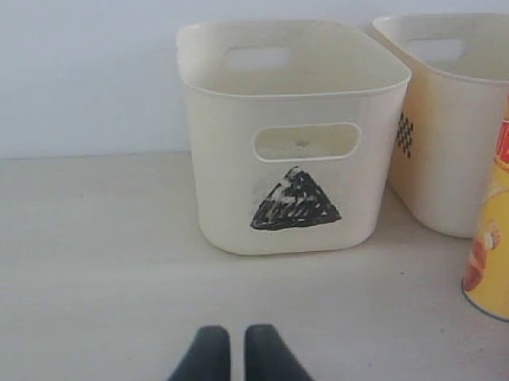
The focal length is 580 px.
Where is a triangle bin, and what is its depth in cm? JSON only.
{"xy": [289, 115], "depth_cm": 40.9}
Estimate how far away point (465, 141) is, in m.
0.450
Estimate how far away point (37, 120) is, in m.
0.655
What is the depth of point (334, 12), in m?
0.627
